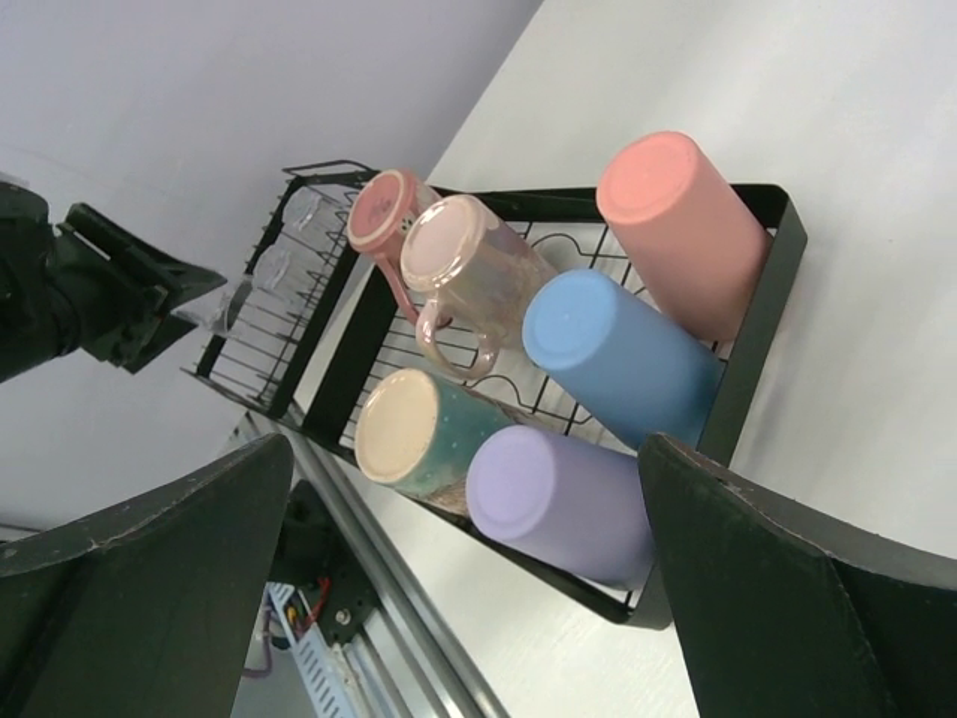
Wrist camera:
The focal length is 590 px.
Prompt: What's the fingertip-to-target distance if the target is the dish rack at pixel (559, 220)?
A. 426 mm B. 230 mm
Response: A.

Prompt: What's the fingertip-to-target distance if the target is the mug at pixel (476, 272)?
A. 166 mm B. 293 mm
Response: B.

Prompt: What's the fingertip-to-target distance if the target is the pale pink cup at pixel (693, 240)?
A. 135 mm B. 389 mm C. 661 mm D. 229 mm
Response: D.

